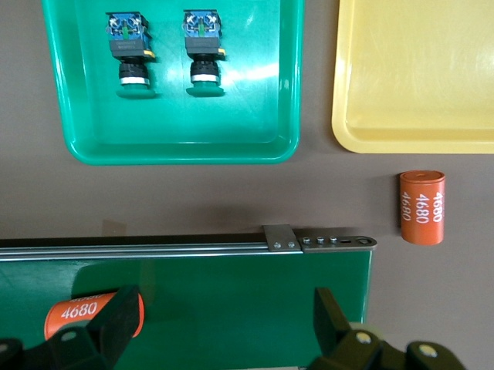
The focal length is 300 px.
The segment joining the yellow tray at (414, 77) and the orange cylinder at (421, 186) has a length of 12.2 cm.
